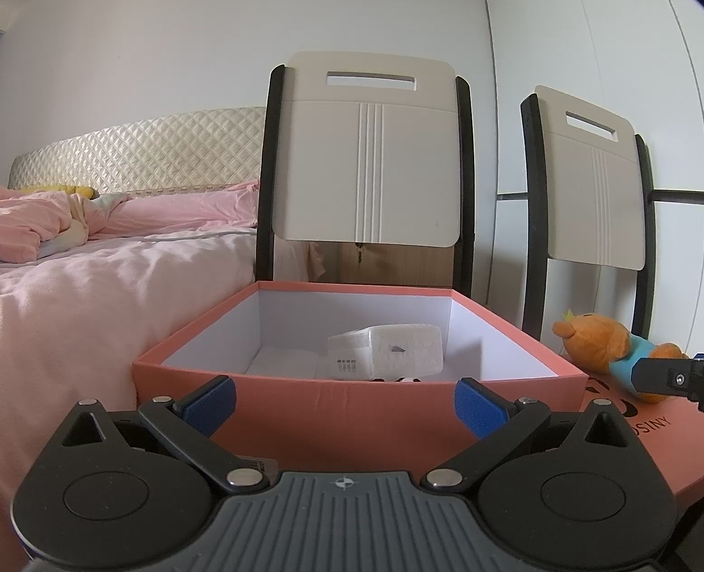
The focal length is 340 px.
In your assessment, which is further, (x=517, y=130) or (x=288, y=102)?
(x=517, y=130)

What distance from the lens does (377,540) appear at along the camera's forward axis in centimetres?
4.2

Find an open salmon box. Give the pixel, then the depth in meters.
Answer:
(348, 402), 0.174 meters

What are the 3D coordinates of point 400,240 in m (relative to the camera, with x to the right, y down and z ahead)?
(0.073, -0.069, 0.510)

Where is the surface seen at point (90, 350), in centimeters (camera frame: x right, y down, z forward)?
(-15.7, 3.7, 15.6)

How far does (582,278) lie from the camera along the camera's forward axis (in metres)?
0.798

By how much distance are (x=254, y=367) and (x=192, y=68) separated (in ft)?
4.811

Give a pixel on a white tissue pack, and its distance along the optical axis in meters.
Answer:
(393, 352), 0.328 meters

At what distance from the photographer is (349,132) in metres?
0.492

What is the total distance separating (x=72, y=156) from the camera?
1.129 metres

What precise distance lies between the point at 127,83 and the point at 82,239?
111.2 centimetres

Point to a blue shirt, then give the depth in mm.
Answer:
(626, 365), 295 mm

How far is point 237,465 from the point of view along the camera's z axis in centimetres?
6.2

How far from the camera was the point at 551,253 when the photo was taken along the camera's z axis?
0.500 m

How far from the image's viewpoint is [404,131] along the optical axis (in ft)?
1.618

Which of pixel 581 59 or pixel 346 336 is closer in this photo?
pixel 346 336

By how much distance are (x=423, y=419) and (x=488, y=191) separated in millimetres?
1397

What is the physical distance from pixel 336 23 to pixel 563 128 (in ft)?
4.011

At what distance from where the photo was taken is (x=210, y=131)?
1.156m

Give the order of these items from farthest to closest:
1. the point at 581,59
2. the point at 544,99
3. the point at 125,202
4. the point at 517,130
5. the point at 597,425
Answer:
the point at 517,130, the point at 125,202, the point at 581,59, the point at 544,99, the point at 597,425
